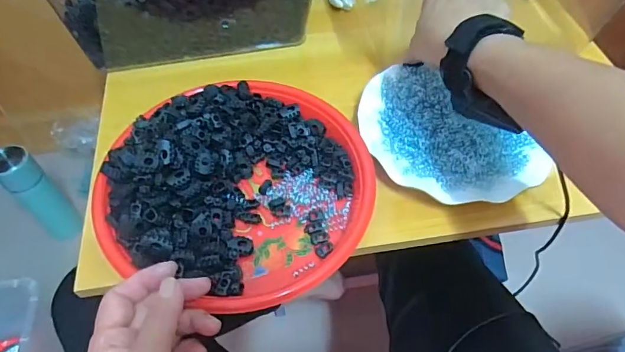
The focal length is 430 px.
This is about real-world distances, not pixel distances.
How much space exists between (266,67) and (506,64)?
31.8 centimetres

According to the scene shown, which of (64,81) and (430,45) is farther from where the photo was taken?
(64,81)

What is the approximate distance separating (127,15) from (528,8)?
516mm

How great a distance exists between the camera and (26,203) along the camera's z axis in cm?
83.9

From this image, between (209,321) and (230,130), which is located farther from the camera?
(230,130)

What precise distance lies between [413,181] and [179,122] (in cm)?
22.2

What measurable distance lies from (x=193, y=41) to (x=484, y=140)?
33.2cm

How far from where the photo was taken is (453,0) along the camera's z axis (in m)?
0.367

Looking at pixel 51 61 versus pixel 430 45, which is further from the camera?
pixel 51 61

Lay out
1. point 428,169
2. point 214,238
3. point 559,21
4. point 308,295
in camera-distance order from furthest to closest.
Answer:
point 308,295 → point 559,21 → point 428,169 → point 214,238

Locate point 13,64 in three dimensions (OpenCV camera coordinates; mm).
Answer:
(-634, -236, 921)

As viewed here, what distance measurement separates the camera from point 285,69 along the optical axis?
1.769 ft

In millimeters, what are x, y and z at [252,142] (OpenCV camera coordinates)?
(-58, -33, 421)

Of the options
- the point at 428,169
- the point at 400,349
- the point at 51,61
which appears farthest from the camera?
the point at 51,61

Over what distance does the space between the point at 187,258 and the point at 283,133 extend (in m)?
0.153

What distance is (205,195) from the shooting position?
0.382 m

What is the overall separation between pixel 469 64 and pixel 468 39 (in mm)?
17

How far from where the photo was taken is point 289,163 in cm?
41.7

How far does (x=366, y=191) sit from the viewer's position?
0.384 metres

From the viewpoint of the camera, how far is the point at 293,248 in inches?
14.62

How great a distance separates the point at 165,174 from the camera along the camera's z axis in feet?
1.226

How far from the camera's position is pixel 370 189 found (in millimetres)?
383

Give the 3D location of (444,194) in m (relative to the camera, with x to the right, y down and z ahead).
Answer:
(0.117, 0.016, 0.384)
